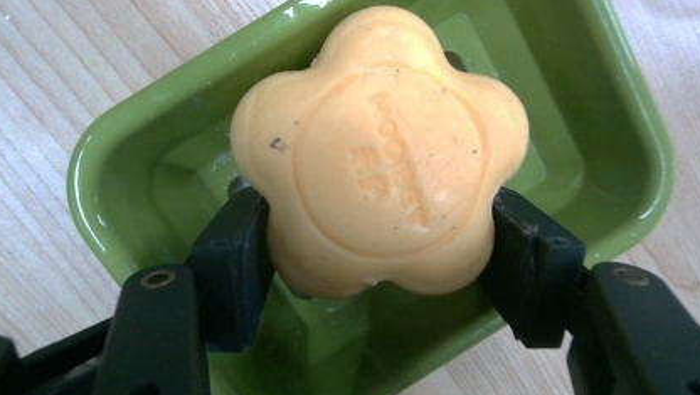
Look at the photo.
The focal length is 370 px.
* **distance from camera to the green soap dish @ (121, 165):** 8 cm
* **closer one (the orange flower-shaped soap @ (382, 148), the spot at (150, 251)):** the orange flower-shaped soap @ (382, 148)
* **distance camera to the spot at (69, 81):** 11 cm
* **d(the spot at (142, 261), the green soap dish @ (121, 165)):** 2 cm
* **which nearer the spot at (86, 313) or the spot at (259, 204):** the spot at (259, 204)
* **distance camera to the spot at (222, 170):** 10 cm
